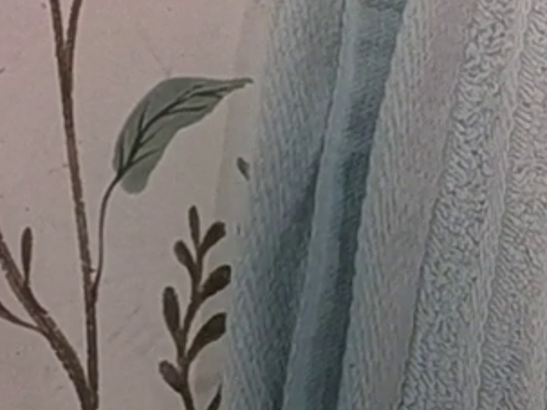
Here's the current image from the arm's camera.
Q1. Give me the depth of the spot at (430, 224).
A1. 4.3 in

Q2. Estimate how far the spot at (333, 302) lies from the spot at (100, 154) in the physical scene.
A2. 1.8 in

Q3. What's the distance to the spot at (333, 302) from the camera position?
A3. 4.0 in

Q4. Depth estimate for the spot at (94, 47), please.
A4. 4.0 in

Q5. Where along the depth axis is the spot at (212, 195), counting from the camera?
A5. 4.0 in

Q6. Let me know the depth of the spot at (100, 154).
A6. 3.8 in

